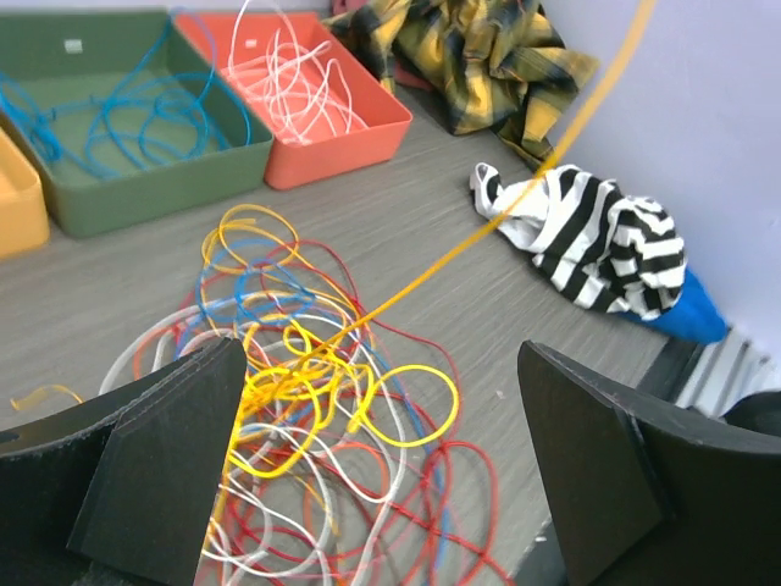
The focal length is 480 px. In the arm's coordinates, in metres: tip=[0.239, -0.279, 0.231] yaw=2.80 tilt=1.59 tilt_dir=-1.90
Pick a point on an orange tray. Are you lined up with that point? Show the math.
Orange tray: pixel (332, 155)
Going straight down, the gripper lands at: (271, 531)
Gap right in the image ≈ 0.000 m
Gap up in the image ≈ 0.344 m
Image right, in the arm's axes = (cos(yaw), sin(yaw)) = (cos(2.80), sin(2.80)) = (-0.942, 0.335)
Image up, in the arm's axes = (-sin(yaw), cos(yaw)) = (-0.335, -0.942)
Move = gap right × image right + gap up × image up = 0.000 × (-0.942, 0.335) + 0.344 × (-0.335, -0.942) = (-0.115, -0.324) m
Goal = tip + move = (0.239, -0.279) + (-0.115, -0.324) = (0.124, -0.603) m
Distance to move = √((-0.115)² + (-0.324)²) = 0.344 m
Lined up (within 0.02 m)? 0.344 ≥ 0.02, so no
